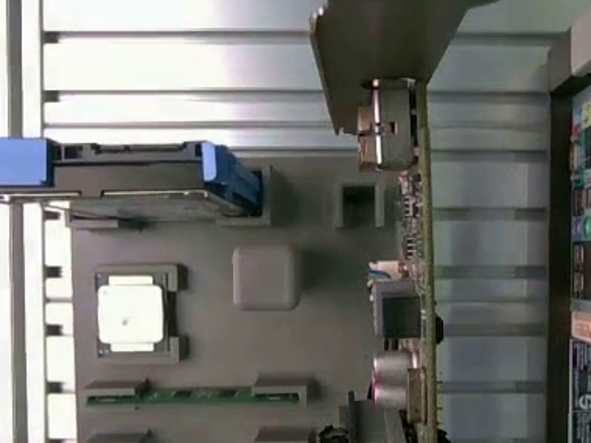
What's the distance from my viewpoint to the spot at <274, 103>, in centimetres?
42.7 cm
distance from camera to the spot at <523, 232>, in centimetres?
40.5 cm
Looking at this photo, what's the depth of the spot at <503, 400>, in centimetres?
40.0 cm
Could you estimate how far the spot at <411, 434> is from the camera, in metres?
0.122 m
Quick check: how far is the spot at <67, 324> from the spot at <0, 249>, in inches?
2.7 in
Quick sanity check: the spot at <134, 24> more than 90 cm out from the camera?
No
